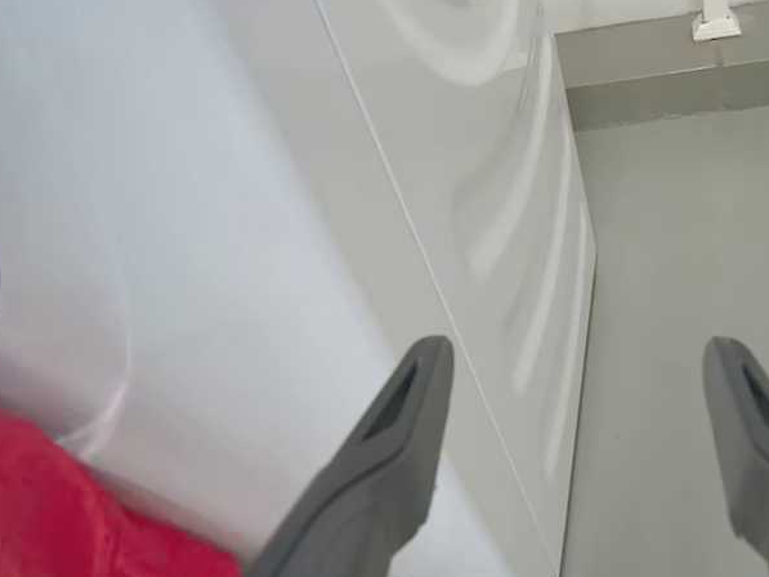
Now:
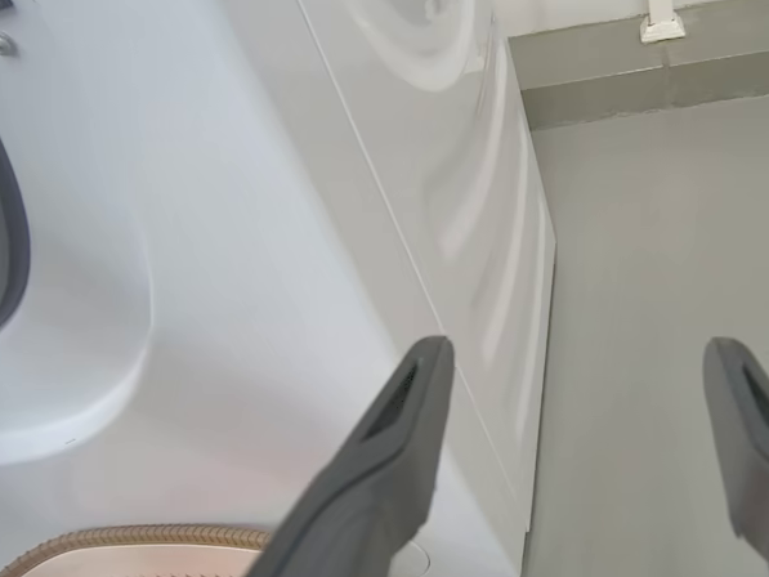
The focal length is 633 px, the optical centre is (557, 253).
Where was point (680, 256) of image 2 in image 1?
[731, 274]
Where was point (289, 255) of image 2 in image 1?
[283, 281]
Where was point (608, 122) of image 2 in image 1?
[653, 125]
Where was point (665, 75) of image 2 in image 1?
[718, 75]
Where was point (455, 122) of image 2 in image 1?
[491, 122]
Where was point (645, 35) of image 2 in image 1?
[698, 33]
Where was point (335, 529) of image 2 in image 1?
on the gripper
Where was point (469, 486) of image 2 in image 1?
[493, 542]
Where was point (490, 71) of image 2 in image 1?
[533, 68]
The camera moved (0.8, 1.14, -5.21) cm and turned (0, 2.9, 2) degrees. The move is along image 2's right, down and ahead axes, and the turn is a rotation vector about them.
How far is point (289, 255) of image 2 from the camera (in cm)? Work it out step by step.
In image 1: (283, 281)
Lens distortion: small
Corrected for the turn = (283, 281) rotated by (0, -2.9, -2) degrees = (245, 292)
Disparity in x = 245 - 289 = -44 px
Pixels from centre = 245 - 557 = -312 px
Depth = (focal length * move right - pixels from centre * move ahead) / disparity = (633 * 0.8 - (-312) * (-5.21)) / (-44) = (506.4 - 1625.52) / (-44) = -1119.12 / (-44) = 25.4 cm
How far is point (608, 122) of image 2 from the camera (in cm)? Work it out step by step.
In image 1: (653, 125)
Lens distortion: small
Corrected for the turn = (653, 125) rotated by (0, -2.9, -2) degrees = (616, 123)
Disparity in x = 616 - 608 = 8 px, too small to triangulate
Depth by eye: about 99.3 cm
